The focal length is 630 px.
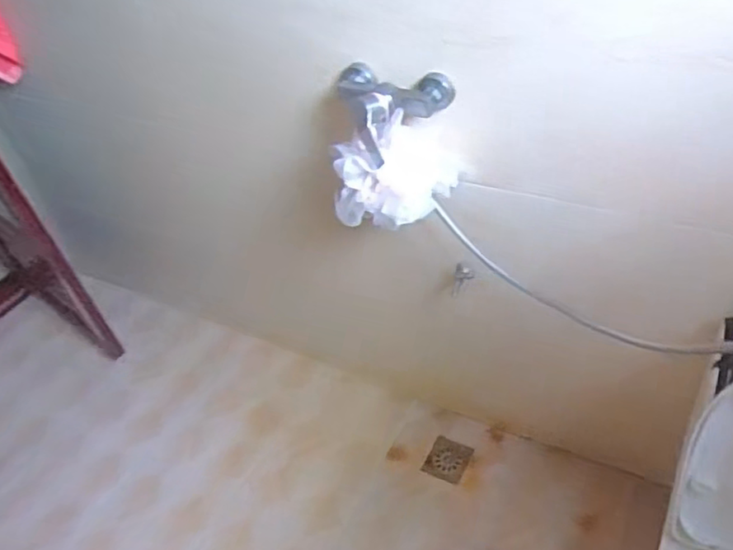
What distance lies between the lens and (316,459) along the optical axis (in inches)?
70.88

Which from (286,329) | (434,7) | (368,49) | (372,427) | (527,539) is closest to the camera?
(434,7)

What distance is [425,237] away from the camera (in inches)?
68.50

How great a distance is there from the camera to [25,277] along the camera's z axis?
7.547 ft

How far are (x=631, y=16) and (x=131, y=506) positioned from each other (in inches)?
66.81

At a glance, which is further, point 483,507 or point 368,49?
point 483,507

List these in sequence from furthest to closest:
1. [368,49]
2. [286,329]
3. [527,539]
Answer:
1. [286,329]
2. [527,539]
3. [368,49]

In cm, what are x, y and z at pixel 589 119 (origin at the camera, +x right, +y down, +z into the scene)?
(38.0, -26.5, 101.4)

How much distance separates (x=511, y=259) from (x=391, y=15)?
488mm

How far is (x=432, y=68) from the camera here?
1006 millimetres

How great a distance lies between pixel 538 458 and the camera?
5.444ft

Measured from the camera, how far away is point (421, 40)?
3.299 ft

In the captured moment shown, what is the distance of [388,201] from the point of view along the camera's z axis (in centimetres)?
104.2

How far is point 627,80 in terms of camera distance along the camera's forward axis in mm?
969

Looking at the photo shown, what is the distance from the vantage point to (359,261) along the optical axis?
190.8 cm

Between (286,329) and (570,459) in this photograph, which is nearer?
(570,459)

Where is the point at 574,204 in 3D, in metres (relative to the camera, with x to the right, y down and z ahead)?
(0.372, -0.126, 1.082)

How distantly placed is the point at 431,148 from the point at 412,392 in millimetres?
938

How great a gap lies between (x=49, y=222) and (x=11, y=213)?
389 millimetres

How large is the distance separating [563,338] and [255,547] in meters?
0.94

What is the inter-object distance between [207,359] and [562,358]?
1.07m

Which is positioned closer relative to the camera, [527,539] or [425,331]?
[527,539]

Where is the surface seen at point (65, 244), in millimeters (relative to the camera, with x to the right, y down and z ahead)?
(-797, -92, 1807)
